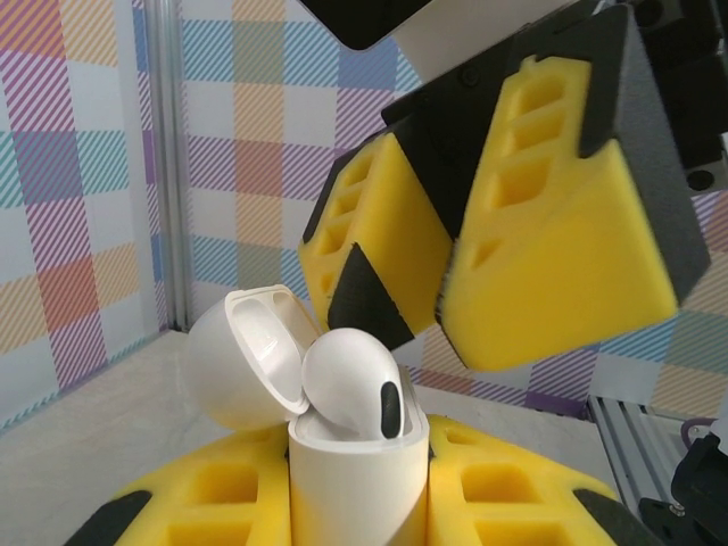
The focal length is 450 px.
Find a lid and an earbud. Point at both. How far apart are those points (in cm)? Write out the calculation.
Lid: pixel (231, 338), depth ≈ 5.7 cm
Earbud: pixel (353, 386), depth ≈ 6.4 cm
Offset across the image ≈ 1.7 cm
Depth offset = 6.4 - 5.7 = 0.7 cm
Total distance = √(offset across the image² + depth offset²) = √(1.7² + 0.7²) = 1.8 cm
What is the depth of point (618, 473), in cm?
53.5
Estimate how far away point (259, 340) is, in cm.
7.3
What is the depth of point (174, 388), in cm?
63.9
